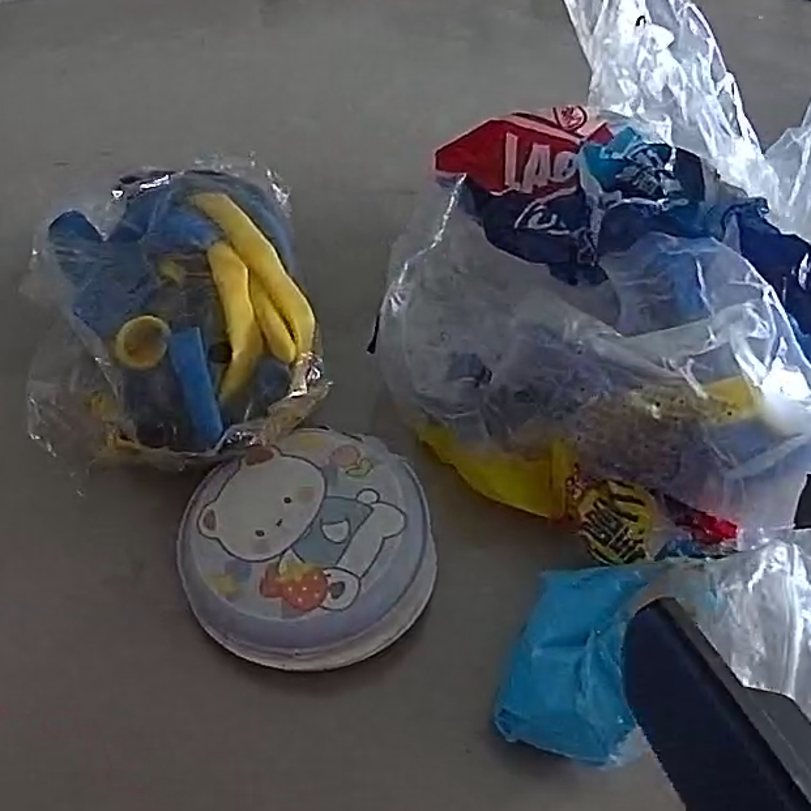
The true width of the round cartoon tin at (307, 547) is 5.4 cm.
